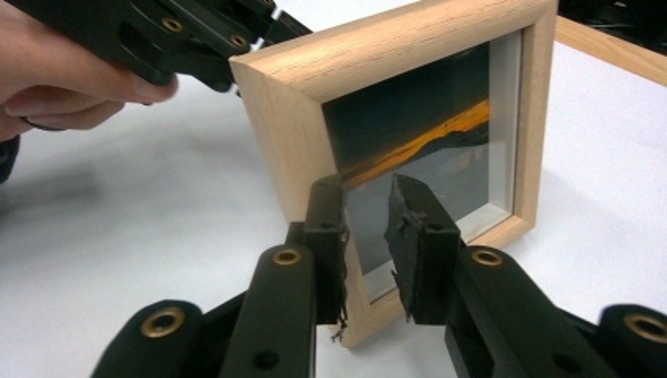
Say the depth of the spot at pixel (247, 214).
The z-distance from the camera to the spot at pixel (247, 214) is 20.5 centimeters.
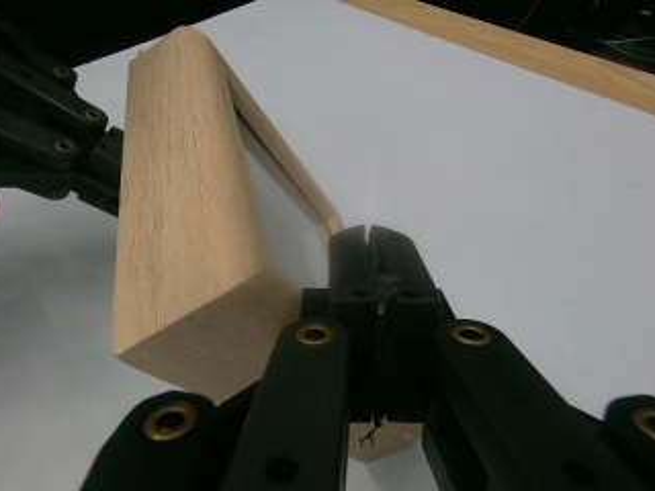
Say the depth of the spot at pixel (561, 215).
The z-distance from the camera to the spot at pixel (561, 215) is 24.5 centimeters.
